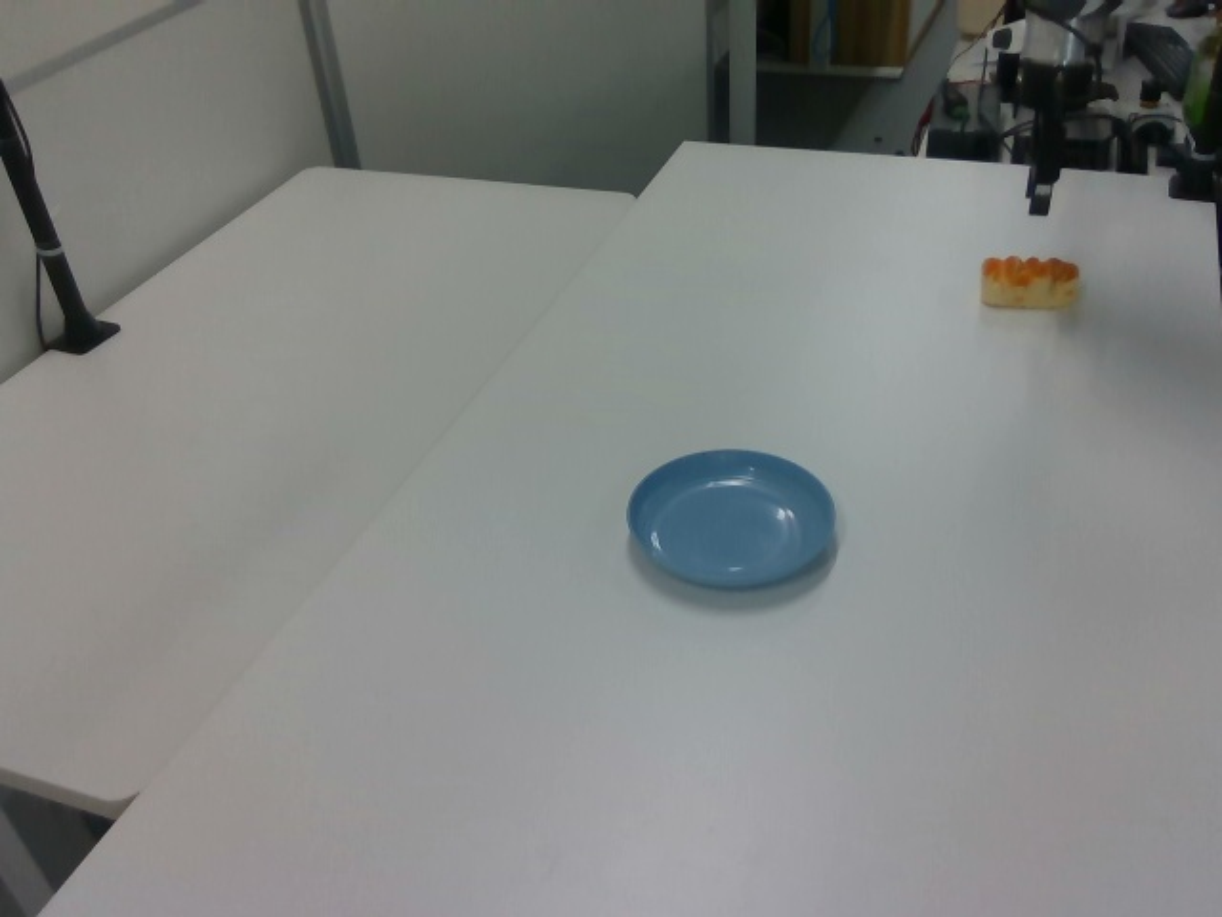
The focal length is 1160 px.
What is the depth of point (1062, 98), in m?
1.291
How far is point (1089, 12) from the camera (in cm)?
116.4
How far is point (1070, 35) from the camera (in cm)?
125.6
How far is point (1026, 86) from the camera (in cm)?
131.2
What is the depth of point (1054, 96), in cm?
129.1
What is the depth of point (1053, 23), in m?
1.258
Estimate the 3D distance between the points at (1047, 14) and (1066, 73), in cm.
12.6
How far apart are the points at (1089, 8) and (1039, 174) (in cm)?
19.1
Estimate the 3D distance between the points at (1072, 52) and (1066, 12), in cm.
12.5
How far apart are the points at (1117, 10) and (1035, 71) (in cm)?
12.8
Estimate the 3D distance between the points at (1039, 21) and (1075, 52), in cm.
5.2
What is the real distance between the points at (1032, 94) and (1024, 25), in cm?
7.5
